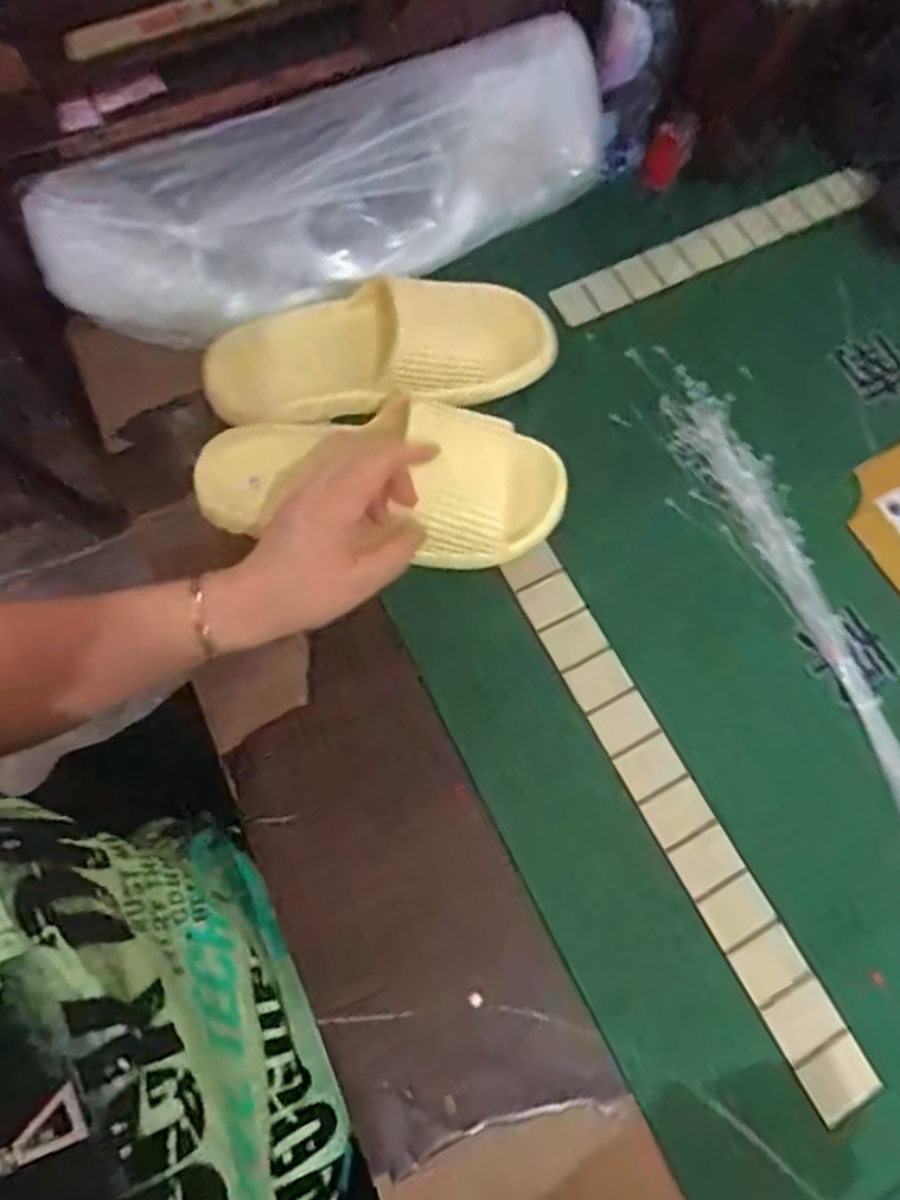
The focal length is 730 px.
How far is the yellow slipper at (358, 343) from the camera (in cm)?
54.7
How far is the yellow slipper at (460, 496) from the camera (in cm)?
50.6
